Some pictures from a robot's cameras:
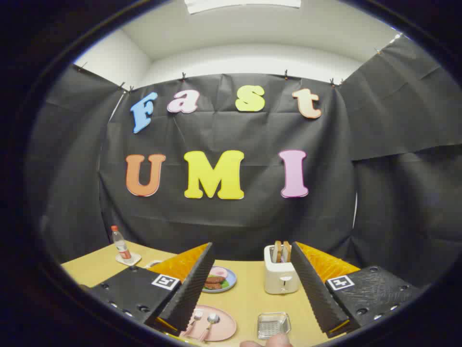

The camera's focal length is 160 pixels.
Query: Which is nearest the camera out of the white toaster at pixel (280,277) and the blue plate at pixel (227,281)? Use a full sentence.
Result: Depth-wise, of the white toaster at pixel (280,277) and the blue plate at pixel (227,281), the nearer is the white toaster.
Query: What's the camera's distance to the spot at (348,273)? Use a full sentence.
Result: Seen from the camera, the spot at (348,273) lies at a depth of 59 mm.
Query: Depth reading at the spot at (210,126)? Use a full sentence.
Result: Relative to the camera, the spot at (210,126) sits at a depth of 887 mm.
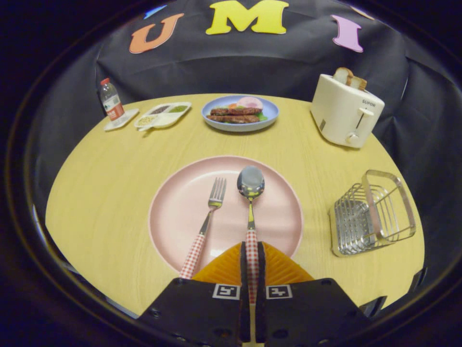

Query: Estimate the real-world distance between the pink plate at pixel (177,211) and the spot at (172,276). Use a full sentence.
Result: The actual distance between the pink plate at pixel (177,211) and the spot at (172,276) is close to 106 mm.
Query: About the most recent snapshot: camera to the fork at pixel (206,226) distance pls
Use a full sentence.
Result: The picture puts the fork at pixel (206,226) at a depth of 182 mm.
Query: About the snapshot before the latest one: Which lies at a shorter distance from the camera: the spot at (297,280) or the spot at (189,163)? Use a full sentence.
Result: From the camera's viewpoint, the closer of the spot at (297,280) and the spot at (189,163) is the spot at (297,280).
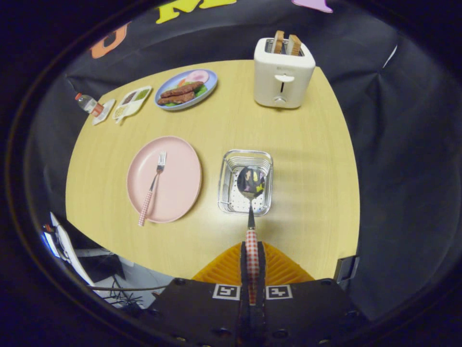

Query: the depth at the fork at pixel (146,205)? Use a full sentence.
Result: The distance between the camera and the fork at pixel (146,205) comes out to 299 mm.
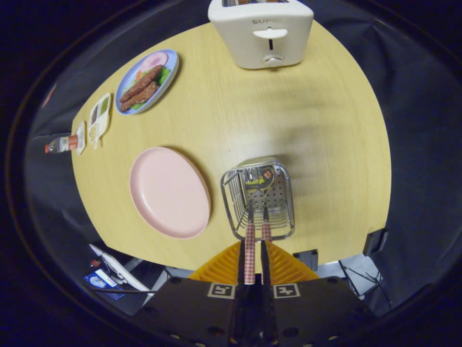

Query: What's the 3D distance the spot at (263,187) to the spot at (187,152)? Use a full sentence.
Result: A string stretched from the spot at (263,187) to the spot at (187,152) would measure 161 mm.
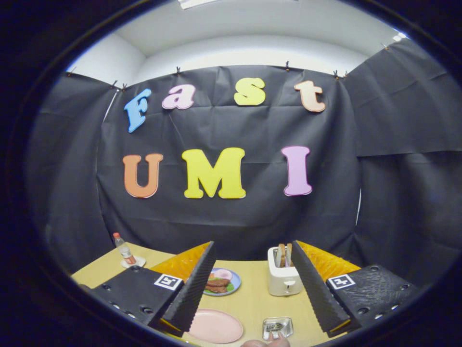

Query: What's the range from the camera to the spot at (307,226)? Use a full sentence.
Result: The spot at (307,226) lies at roughly 747 mm from the camera.
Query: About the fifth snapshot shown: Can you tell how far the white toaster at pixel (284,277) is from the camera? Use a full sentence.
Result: The depth of the white toaster at pixel (284,277) is 347 mm.
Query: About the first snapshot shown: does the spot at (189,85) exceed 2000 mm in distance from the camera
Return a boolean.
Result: False
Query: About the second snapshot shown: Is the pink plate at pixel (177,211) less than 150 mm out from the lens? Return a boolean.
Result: False
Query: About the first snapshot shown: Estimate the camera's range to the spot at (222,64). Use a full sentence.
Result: The distance from the camera to the spot at (222,64) is 980 mm.
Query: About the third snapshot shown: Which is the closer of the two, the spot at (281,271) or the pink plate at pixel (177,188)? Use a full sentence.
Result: Of the two, the spot at (281,271) and the pink plate at pixel (177,188), the one nearest the camera is the spot at (281,271).
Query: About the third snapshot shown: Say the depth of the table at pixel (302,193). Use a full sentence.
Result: The table at pixel (302,193) lies at roughly 298 mm from the camera.
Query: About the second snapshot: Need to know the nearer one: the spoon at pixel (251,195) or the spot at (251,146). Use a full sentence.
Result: Looking at the spoon at pixel (251,195) and the spot at (251,146), what sits nearer the lens is the spoon at pixel (251,195).
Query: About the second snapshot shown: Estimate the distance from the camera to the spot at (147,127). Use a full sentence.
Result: The camera sees the spot at (147,127) at a depth of 355 mm.
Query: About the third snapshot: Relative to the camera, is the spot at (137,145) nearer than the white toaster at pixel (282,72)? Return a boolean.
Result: False
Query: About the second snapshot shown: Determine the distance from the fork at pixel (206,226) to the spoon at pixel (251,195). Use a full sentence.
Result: A straight line from the fork at pixel (206,226) to the spoon at pixel (251,195) would be 73 mm long.
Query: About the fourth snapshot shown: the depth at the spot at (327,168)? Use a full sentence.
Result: The spot at (327,168) is at a depth of 233 mm.
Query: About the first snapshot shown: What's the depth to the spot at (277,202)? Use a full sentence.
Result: The camera is separated from the spot at (277,202) by 786 mm.
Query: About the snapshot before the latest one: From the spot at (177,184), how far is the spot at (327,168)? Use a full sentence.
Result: A string stretched from the spot at (177,184) to the spot at (327,168) would measure 289 mm.
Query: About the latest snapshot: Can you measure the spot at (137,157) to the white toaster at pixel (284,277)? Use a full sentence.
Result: In the real scene, the spot at (137,157) and the white toaster at pixel (284,277) are separated by 1016 mm, point to point.
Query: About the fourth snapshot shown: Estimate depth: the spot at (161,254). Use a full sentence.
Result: Measured from the camera, the spot at (161,254) is 381 mm away.
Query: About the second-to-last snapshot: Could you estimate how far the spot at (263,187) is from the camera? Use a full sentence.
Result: Relative to the camera, the spot at (263,187) sits at a depth of 255 mm.
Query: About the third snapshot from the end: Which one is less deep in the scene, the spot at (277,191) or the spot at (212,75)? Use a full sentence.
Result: Between the spot at (277,191) and the spot at (212,75), the one that comes first in depth is the spot at (277,191).
